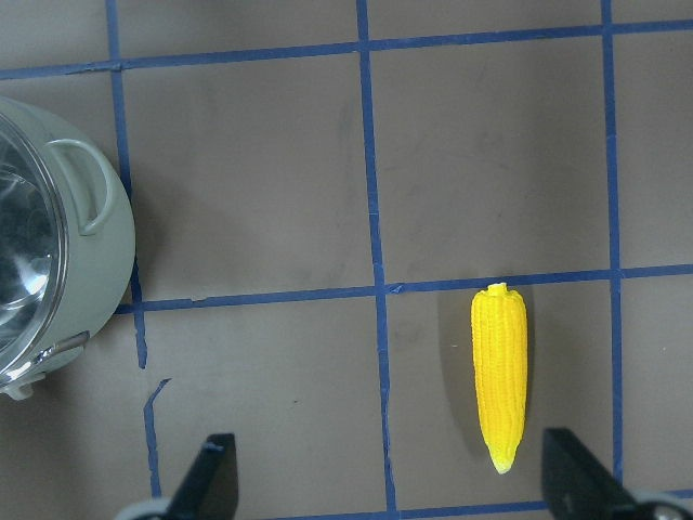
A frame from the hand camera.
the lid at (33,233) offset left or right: left 30.5 cm
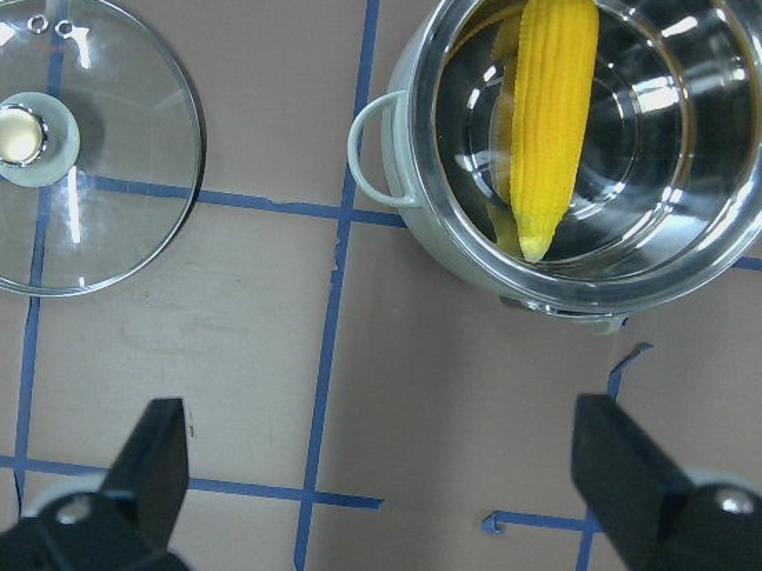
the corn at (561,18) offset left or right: right 13.2 cm
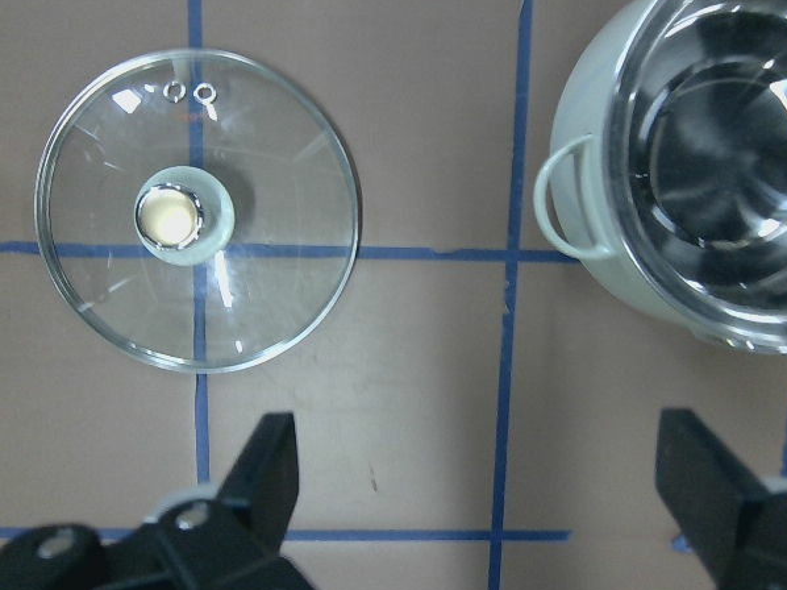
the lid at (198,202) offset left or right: left 17.1 cm
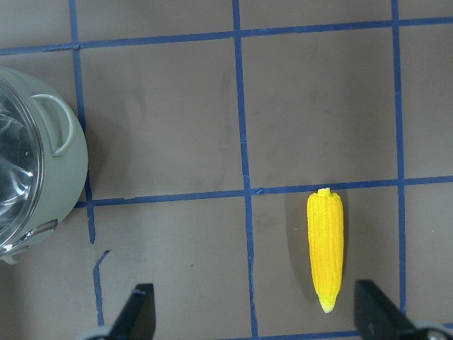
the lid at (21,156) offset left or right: left 30.6 cm
